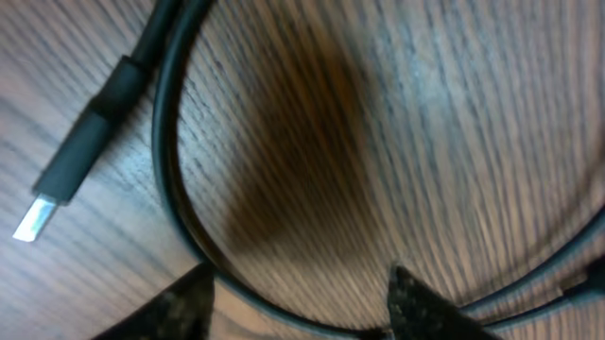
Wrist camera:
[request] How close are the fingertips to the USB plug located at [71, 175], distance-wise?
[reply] 71mm
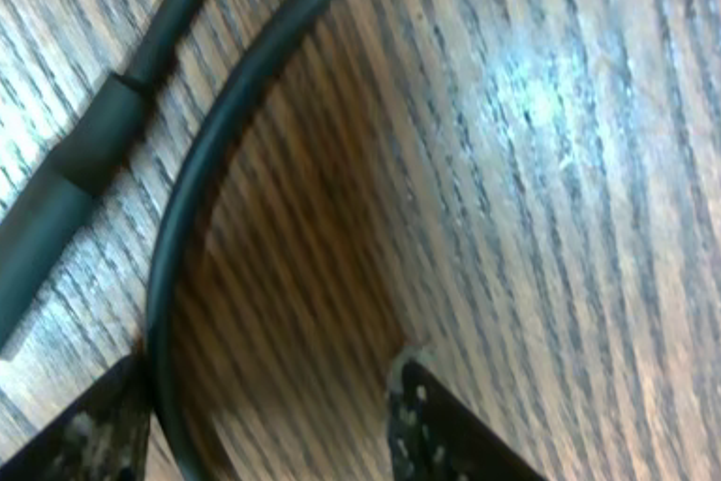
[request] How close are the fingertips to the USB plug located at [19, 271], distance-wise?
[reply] 41mm
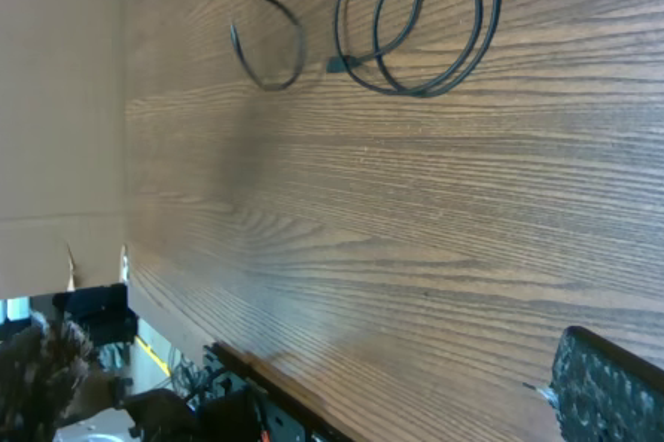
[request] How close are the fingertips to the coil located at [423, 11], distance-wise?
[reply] 346mm
